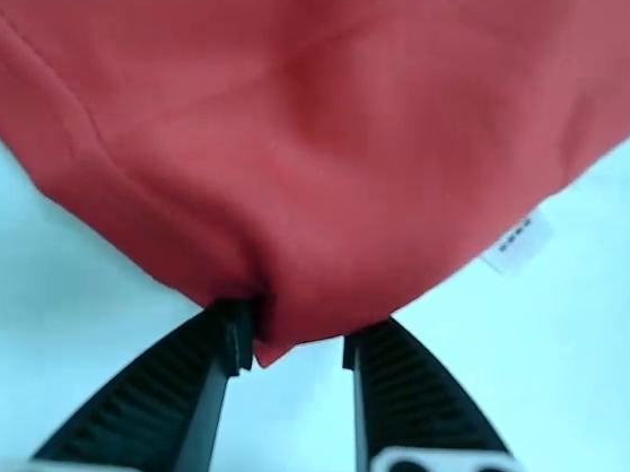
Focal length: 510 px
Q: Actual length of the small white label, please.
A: 1.7cm
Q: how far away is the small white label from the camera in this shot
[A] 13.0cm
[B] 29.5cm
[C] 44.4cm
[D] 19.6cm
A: [A] 13.0cm
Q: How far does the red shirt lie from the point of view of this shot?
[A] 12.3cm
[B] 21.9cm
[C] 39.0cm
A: [A] 12.3cm
